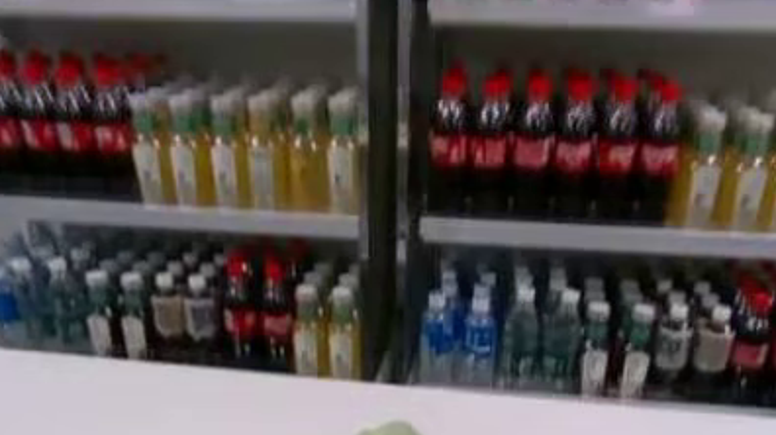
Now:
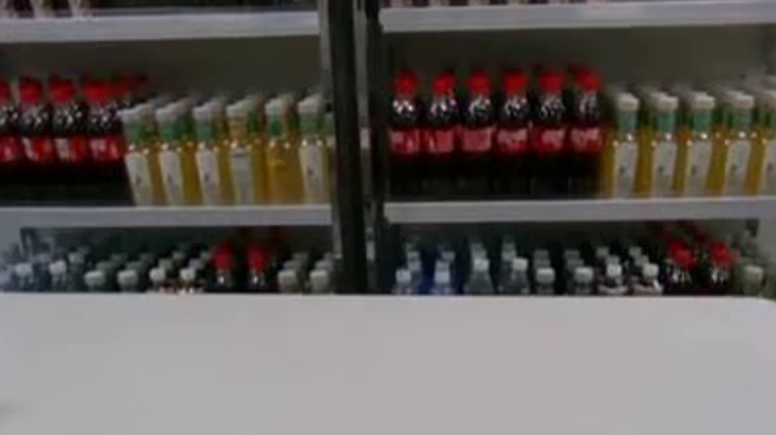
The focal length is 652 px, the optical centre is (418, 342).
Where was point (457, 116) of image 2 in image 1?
[510, 123]
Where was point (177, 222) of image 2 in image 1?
[187, 225]
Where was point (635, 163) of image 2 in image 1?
[716, 190]
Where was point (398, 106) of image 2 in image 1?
[444, 108]
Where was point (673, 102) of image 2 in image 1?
[767, 121]
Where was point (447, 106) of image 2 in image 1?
[500, 111]
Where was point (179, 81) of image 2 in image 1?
[199, 65]
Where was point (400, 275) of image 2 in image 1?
[433, 299]
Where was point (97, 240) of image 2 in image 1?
[103, 233]
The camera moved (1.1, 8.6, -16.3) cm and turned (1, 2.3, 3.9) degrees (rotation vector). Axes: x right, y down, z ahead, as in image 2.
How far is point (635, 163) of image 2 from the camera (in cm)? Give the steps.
Same point in image 1: (716, 190)
Lens distortion: small
With the camera's turn undone = (716, 190) rotated by (-1, -2.3, -3.9) degrees = (673, 186)
Disparity in x = 673 - 635 = 38 px
Pixels from centre = 673 - 418 = 255 px
Depth = (focal length × move right - pixels from centre × move ahead) / disparity = (652 × 1.1 - 255 × (-16.3)) / 38 = (717.2 - (-4156.5)) / 38 = 4873.7 / 38 = 128.3 cm
